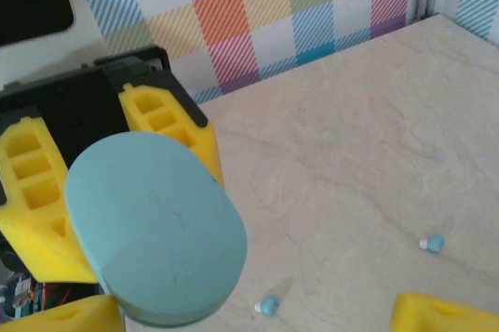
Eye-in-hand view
Find the true width of the case seen at (157, 225). Measure in meters. -> About 0.040 m
Figure out the length of the case seen at (157, 225). Measure in meters. -> About 0.059 m
Give me the range from the camera to the case seen at (157, 225). Measure in meters. -> About 0.097 m
